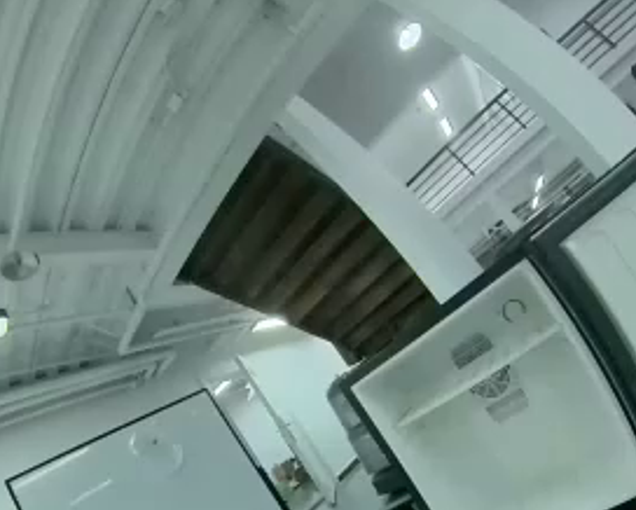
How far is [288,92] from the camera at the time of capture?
2.054 metres

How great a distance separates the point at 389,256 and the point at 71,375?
9.945ft

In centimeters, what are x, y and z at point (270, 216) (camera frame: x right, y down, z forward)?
(-36.2, -30.5, 283.1)

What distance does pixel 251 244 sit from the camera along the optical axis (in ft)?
9.615

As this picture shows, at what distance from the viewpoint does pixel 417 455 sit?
0.625 m

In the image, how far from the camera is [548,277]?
486mm

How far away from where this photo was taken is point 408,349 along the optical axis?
60.7 cm

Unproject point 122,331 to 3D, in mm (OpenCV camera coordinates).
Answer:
(-1711, 581, 2783)

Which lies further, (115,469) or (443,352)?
(115,469)

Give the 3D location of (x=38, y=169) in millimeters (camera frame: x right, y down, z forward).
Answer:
(-1341, -536, 1529)

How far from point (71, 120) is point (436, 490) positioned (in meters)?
2.037

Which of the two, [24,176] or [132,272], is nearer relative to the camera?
[24,176]

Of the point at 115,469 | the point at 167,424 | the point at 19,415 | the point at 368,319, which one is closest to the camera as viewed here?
the point at 115,469

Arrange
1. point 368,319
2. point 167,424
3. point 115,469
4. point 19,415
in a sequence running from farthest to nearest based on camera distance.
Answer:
point 368,319
point 19,415
point 167,424
point 115,469

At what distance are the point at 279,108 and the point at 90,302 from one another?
1.880 metres

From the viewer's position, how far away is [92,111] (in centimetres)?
157.7

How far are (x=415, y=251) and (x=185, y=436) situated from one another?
1.540 metres

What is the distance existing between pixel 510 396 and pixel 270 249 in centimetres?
242.9

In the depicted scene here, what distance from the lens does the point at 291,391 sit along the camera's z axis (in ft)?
11.893

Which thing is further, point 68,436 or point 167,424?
point 68,436

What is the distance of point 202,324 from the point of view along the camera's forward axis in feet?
10.761

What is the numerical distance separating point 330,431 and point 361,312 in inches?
51.70

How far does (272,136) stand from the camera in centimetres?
247.5
